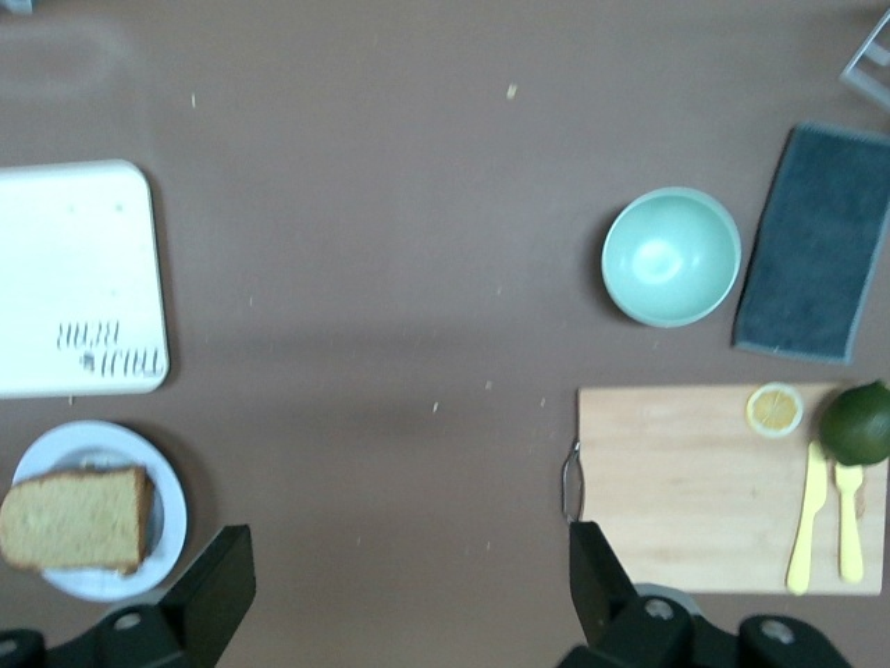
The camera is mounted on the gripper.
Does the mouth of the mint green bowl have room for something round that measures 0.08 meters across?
Yes
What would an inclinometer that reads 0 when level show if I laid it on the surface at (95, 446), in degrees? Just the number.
21
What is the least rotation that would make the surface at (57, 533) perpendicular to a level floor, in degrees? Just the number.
75
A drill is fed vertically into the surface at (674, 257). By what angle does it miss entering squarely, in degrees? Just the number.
14
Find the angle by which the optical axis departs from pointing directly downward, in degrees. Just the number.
8
